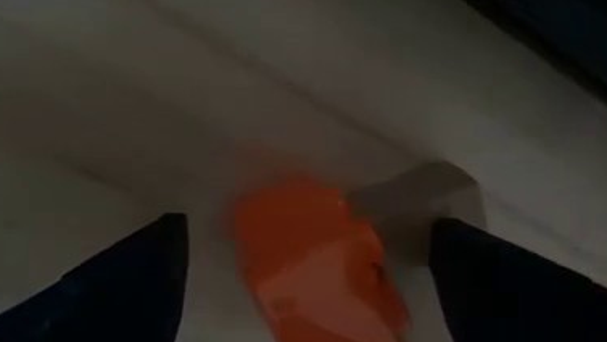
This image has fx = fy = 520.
From the end effector fingertips to the small orange brick @ column 319, row 281 it is 2.0 centimetres.
